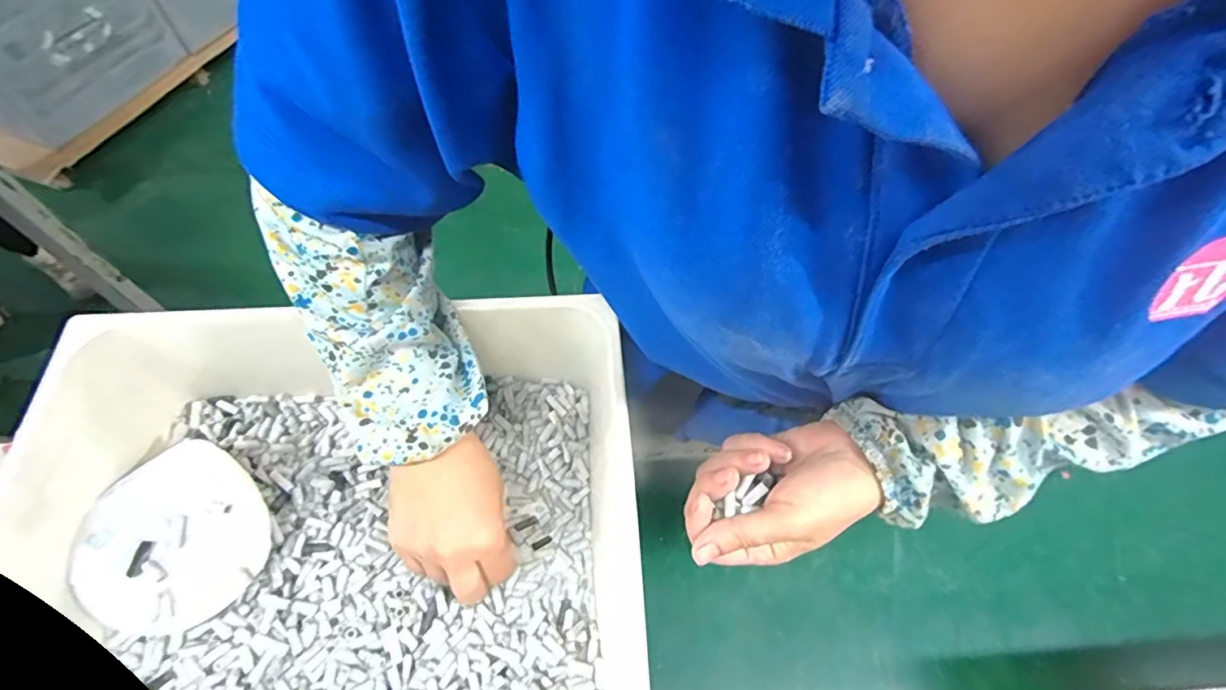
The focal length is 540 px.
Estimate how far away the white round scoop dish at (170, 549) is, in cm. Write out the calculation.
Edges: (78, 603), (256, 484)
Actual size: about 13.8 cm
Size in pixels = sqrt((256 - 78)^2 + (603 - 484)^2) = 214 px
Depth = focal length * actual size / size in pixels = 540 * 13.8 / 214 = 34.8 cm
